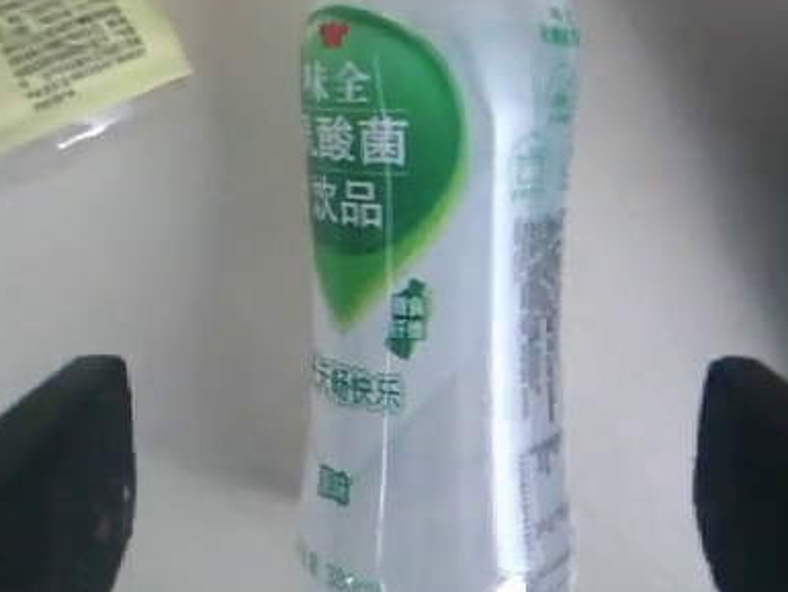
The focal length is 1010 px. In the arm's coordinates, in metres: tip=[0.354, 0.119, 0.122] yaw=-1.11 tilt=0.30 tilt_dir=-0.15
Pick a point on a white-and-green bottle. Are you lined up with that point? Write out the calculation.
White-and-green bottle: at (416, 232)
Spot straight below the gripper: (333, 258)
Gap right in the picture ≈ 0.016 m
Gap up in the picture ≈ 0.007 m
Picture right, in the arm's axes = (cos(yaw), sin(yaw)) = (cos(-1.11), sin(-1.11)) = (0.445, -0.896)
Picture up, in the arm's axes = (-sin(yaw), cos(yaw)) = (0.896, 0.445)
Move = gap right * picture right + gap up * picture up = 0.016 * (0.445, -0.896) + 0.007 * (0.896, 0.445) = (0.013, -0.011) m
Goal = tip + move = (0.354, 0.119) + (0.013, -0.011) = (0.367, 0.108) m
Length of the move = sqrt(0.013^2 + (-0.011)^2) = 0.017 m
Lined up (within 0.02 m)? 0.017 < 0.02, so yes
